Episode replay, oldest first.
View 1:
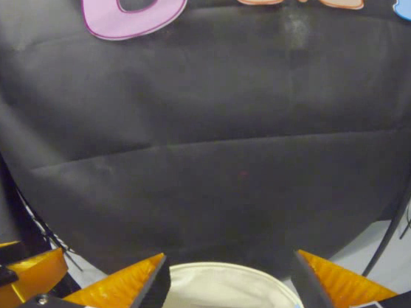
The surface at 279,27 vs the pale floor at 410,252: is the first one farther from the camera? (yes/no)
No.
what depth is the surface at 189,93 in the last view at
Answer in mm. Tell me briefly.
493 millimetres.
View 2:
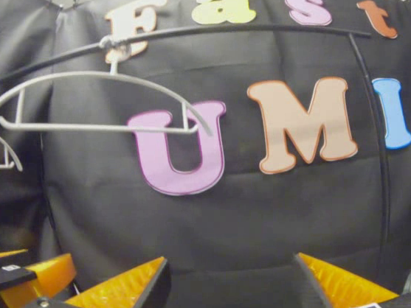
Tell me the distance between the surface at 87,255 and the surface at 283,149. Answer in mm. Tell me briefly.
Straight line: 747 millimetres.
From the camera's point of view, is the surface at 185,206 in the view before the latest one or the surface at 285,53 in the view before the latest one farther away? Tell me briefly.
The surface at 185,206 in the view before the latest one is further away.
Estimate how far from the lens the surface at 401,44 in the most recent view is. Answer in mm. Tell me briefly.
Depth: 684 millimetres.
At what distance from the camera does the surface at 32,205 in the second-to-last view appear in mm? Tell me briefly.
Somewhere near 545 millimetres.
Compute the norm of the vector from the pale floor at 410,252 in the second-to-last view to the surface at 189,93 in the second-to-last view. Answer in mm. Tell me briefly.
1354 millimetres or so.
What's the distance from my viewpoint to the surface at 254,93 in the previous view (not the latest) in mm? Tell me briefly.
Somewhere near 493 millimetres.
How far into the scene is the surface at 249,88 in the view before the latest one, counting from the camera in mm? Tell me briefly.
489 millimetres from the camera.
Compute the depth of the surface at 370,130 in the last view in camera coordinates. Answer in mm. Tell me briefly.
Estimated at 664 millimetres.
